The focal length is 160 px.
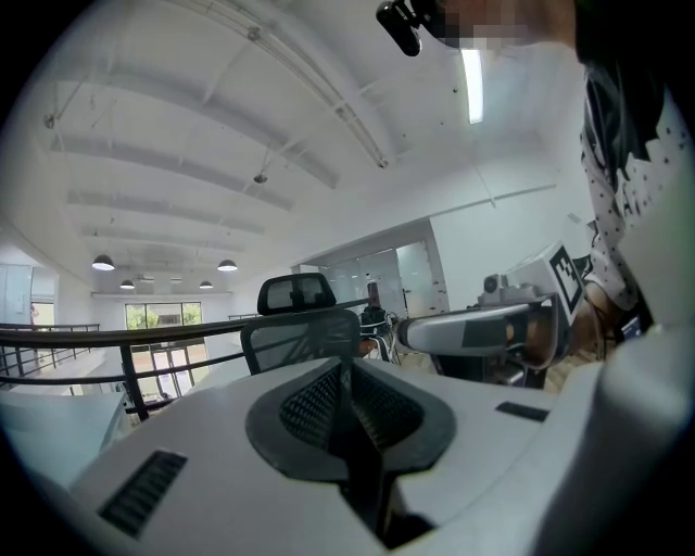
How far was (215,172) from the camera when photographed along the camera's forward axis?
2.316 m

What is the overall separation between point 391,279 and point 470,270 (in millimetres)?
2576

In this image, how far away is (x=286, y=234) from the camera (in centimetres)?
417.8

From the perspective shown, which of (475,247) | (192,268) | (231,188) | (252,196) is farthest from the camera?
(192,268)

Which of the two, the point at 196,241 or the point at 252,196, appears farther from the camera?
the point at 196,241

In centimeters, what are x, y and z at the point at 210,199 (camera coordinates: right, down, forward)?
(-303.0, -174.1, 285.3)

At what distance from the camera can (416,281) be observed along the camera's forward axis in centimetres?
424.9

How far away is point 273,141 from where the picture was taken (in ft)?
6.549

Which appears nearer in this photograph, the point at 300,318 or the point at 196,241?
the point at 300,318

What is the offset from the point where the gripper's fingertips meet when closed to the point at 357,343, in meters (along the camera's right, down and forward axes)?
(0.052, 0.247, 0.578)

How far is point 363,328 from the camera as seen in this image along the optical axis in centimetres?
123.5

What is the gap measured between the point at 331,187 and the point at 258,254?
328.4 centimetres

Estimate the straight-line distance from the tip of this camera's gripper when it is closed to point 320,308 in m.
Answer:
0.656

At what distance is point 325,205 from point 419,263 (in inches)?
112.46

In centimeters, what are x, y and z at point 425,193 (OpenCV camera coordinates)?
(131.4, -134.2, 232.3)

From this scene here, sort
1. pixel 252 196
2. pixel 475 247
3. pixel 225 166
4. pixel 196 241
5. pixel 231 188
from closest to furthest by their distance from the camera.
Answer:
pixel 475 247, pixel 225 166, pixel 231 188, pixel 252 196, pixel 196 241

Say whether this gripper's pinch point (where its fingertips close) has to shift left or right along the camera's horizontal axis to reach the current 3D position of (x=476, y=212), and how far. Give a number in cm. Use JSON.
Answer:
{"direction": "right", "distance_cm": 195.3}

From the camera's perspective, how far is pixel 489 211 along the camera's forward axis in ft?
6.006

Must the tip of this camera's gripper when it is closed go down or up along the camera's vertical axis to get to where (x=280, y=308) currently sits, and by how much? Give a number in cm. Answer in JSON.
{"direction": "down", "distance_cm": 9.9}

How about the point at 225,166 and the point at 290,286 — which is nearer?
the point at 290,286

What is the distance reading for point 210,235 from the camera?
3.871 meters

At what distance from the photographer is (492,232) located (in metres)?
1.837

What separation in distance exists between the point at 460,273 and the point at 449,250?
38.6 cm

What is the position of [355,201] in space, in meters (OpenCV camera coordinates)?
(0.223, -1.474, 3.031)

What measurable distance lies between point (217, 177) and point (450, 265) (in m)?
4.459

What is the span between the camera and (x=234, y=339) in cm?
607.2

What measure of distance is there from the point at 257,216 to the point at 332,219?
2286mm
